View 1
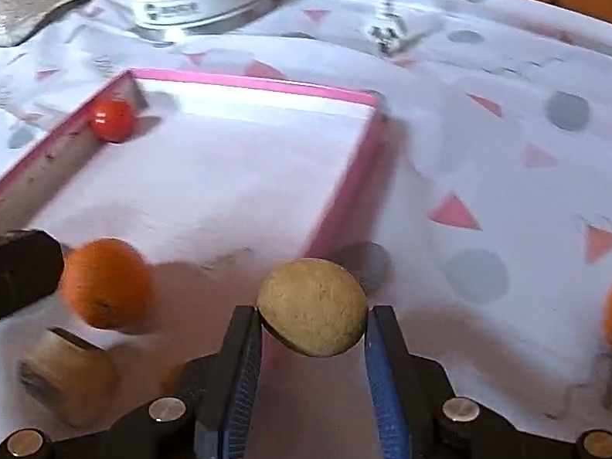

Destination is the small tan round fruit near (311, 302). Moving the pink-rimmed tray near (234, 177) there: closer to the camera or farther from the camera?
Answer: closer
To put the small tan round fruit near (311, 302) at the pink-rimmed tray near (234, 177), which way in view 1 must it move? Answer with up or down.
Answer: up
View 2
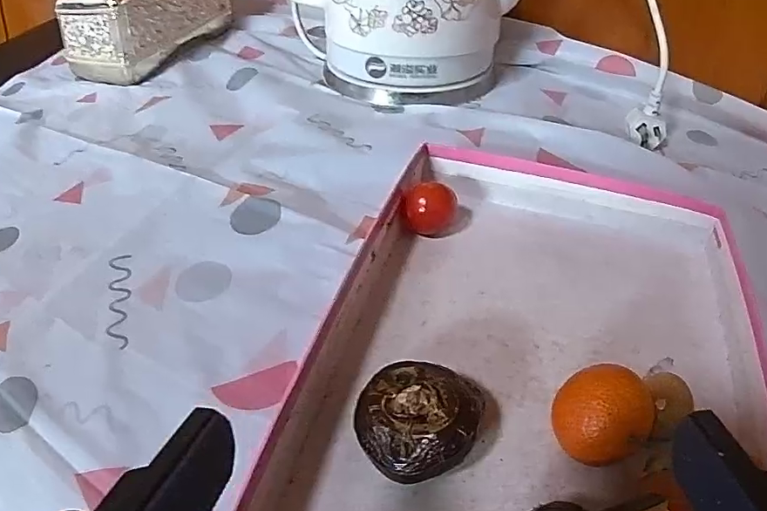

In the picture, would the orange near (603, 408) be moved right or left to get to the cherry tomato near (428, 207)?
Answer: left
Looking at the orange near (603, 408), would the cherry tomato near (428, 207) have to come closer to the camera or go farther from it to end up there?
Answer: closer
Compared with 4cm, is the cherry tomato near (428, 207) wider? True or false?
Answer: false
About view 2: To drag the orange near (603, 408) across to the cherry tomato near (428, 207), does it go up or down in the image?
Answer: up
